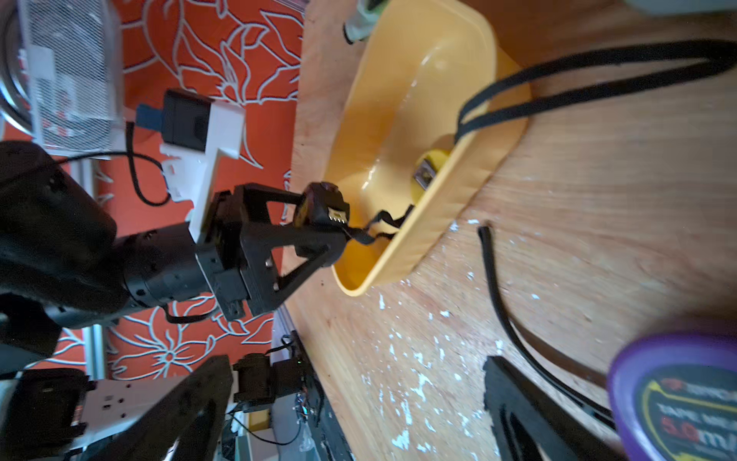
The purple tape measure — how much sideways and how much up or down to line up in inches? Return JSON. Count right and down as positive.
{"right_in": 4.7, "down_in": 1.0}
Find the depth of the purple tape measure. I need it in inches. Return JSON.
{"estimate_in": 4.1}
